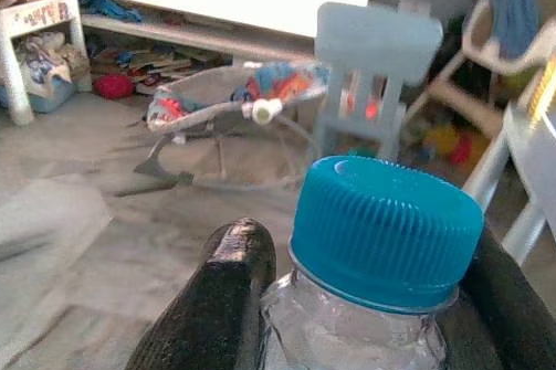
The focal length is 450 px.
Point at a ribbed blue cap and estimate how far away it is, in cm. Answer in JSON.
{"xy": [387, 234], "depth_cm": 6.3}
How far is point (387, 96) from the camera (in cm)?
137.0
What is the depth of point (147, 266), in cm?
116.5
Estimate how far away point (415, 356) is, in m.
0.077
